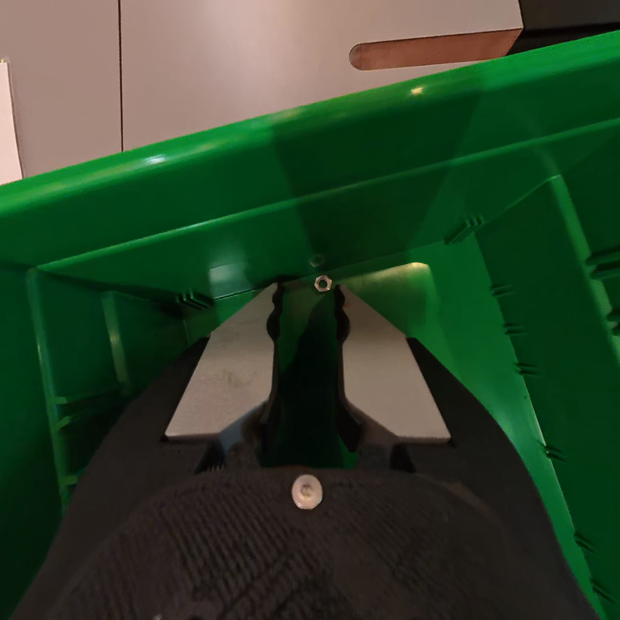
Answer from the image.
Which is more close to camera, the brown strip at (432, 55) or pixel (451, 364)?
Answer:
Pixel (451, 364) is the nearer one.
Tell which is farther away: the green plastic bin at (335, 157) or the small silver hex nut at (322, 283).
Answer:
The small silver hex nut, by depth.
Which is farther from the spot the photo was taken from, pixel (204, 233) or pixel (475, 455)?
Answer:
The farther one is pixel (204, 233).
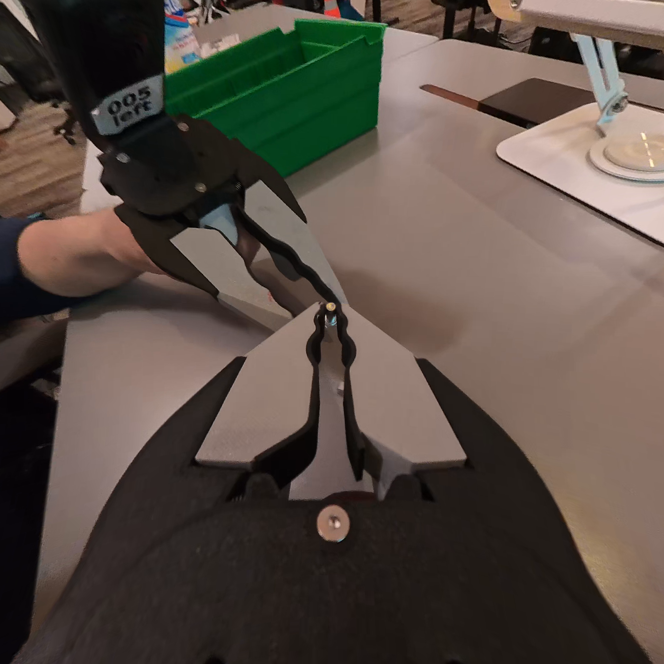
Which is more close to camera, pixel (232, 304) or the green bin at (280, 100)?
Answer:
Pixel (232, 304) is the nearer one.
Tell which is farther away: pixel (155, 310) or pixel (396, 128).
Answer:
Pixel (396, 128), by depth.
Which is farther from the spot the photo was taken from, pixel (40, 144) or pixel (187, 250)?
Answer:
The farther one is pixel (40, 144).
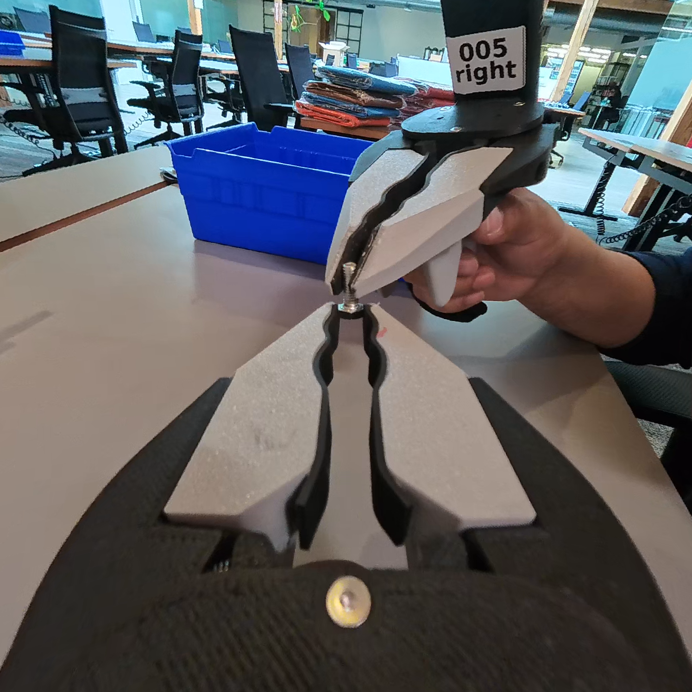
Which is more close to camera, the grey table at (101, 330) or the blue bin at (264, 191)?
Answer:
The grey table is the nearer one.
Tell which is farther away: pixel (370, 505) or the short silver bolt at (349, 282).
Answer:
Pixel (370, 505), by depth.
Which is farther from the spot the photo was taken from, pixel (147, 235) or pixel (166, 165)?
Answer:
The farther one is pixel (166, 165).
